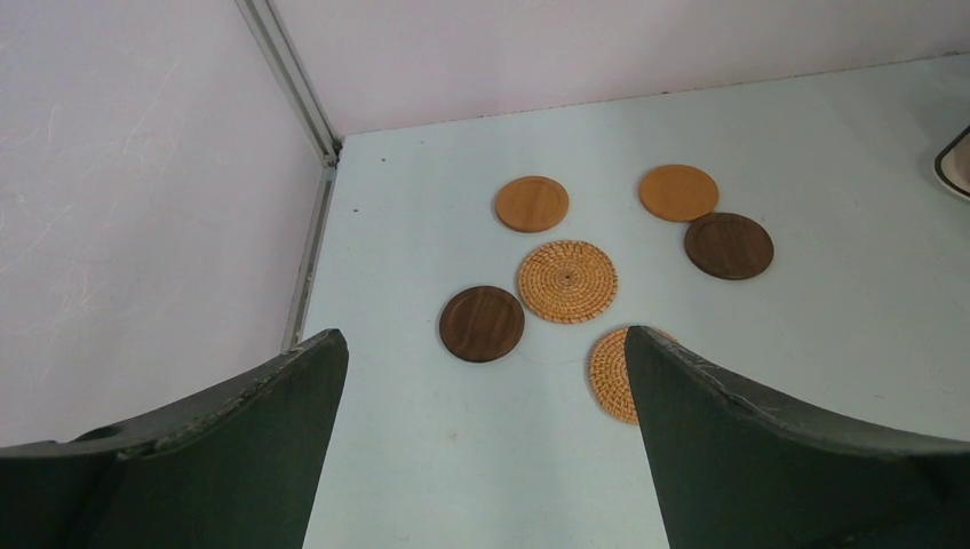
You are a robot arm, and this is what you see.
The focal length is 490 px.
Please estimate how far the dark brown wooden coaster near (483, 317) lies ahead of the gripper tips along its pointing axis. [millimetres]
218

